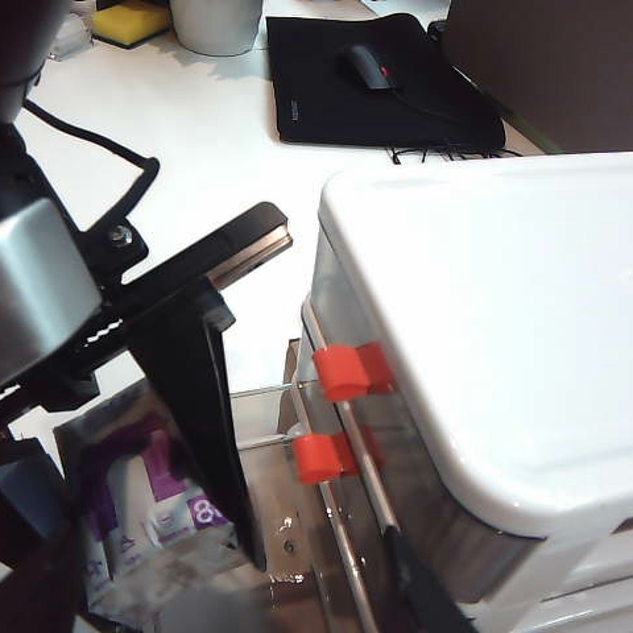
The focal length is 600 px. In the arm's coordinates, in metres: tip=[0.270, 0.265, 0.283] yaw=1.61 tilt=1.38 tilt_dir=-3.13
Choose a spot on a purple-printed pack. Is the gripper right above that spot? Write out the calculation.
Purple-printed pack: pixel (144, 508)
Spot straight below the gripper: (223, 597)
Offset right in the image ≈ -0.024 m
Offset up in the image ≈ 0.046 m
Image right, in the arm's axes = (cos(yaw), sin(yaw)) = (cos(1.61), sin(1.61)) = (-0.039, 0.999)
Image up, in the arm's axes = (-sin(yaw), cos(yaw)) = (-0.999, -0.039)
Move = offset right × image right + offset up × image up = -0.024 × (-0.039, 0.999) + 0.046 × (-0.999, -0.039) = (-0.045, -0.026) m
New position = tip + move = (0.270, 0.265) + (-0.045, -0.026) = (0.225, 0.239) m
Distance to move = √((-0.045)² + (-0.026)²) = 0.052 m
Lined up (within 0.02 m)? 0.052 ≥ 0.02, so no
